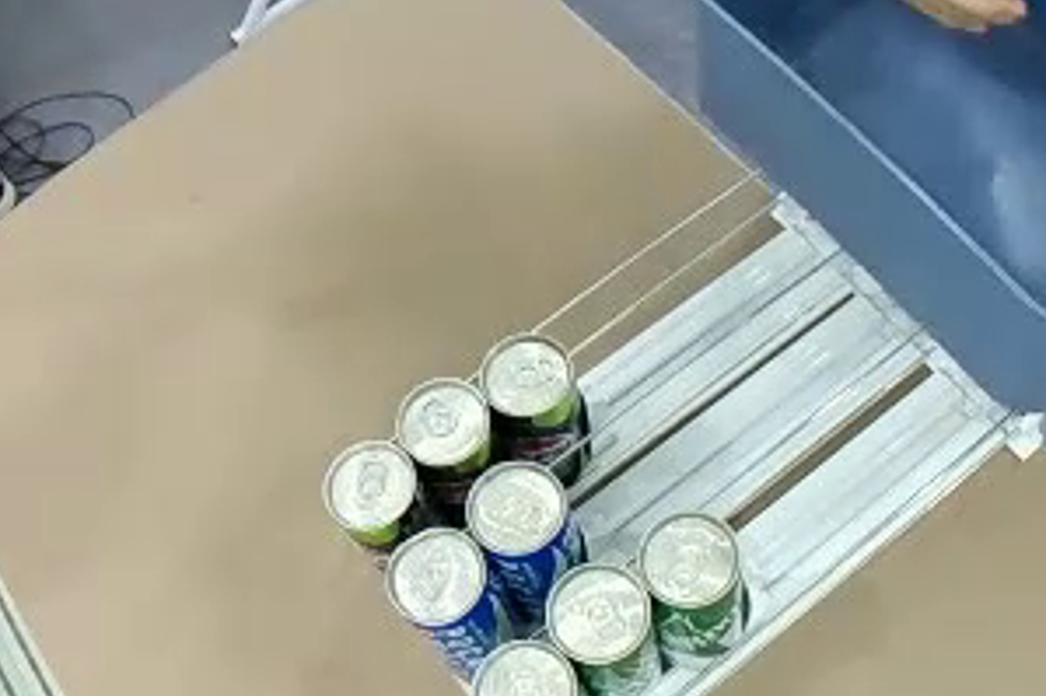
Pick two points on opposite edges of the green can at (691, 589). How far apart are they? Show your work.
True size ≈ 4.7 cm
Opposite edges: (651, 599), (743, 577)
Apparent size = sqrt((743 - 651)^2 + (599 - 577)^2) = 95 px
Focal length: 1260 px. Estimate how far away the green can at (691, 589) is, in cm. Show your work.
Depth = focal length * true size / apparent size = 1260 * 4.7 / 95 = 62.3 cm
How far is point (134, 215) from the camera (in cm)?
89.7
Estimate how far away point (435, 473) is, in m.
0.674
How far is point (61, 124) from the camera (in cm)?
206.0
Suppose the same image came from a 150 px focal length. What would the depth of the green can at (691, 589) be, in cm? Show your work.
Depth = focal length * true size / apparent size = 150 * 4.7 / 95 = 7.4 cm
